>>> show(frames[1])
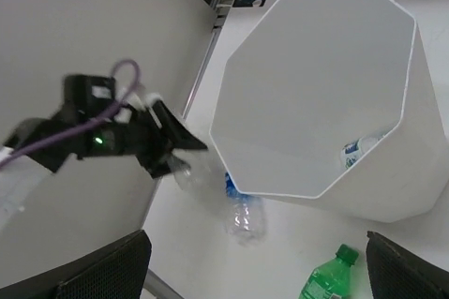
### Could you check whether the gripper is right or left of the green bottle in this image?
Left.

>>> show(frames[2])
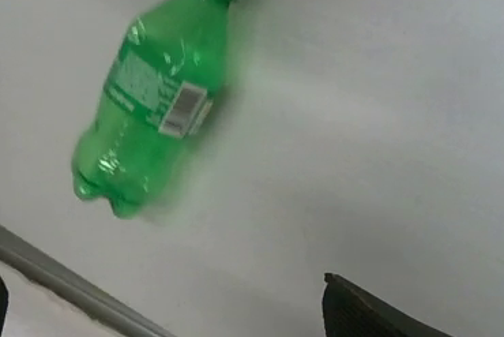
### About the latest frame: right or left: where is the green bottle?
Left.

